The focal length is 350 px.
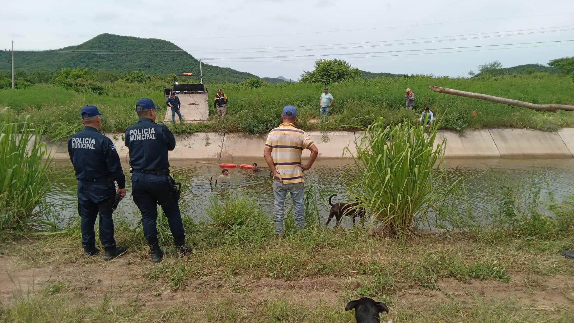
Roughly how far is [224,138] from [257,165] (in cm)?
263

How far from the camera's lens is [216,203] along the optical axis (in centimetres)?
504

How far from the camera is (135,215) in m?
5.94

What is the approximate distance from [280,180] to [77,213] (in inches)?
163

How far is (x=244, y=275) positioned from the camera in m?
3.67

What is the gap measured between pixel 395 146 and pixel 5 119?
584 cm

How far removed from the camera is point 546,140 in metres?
14.5

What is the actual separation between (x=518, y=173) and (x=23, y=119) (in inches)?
689

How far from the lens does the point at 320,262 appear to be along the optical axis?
12.5ft

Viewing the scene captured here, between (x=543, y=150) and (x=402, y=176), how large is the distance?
1311cm

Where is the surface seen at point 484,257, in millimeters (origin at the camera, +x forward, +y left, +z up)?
(3959, -2209, -1074)

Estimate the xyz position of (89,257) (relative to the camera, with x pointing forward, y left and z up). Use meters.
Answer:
(4.16, 2.32, -1.13)

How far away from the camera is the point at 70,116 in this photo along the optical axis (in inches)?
576

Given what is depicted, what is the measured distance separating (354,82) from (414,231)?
21445mm

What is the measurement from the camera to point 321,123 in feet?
48.7

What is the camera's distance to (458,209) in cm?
609

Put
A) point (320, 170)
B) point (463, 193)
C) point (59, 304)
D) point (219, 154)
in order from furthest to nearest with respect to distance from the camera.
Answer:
1. point (219, 154)
2. point (320, 170)
3. point (463, 193)
4. point (59, 304)

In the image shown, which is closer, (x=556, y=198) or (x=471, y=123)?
(x=556, y=198)

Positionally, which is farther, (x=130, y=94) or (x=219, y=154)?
(x=130, y=94)

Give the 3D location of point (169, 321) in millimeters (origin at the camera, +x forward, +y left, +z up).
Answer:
(2852, 948, -1287)

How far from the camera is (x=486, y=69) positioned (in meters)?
51.6

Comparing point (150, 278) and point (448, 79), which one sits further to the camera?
point (448, 79)

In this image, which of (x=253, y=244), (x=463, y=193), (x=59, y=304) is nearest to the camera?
(x=59, y=304)
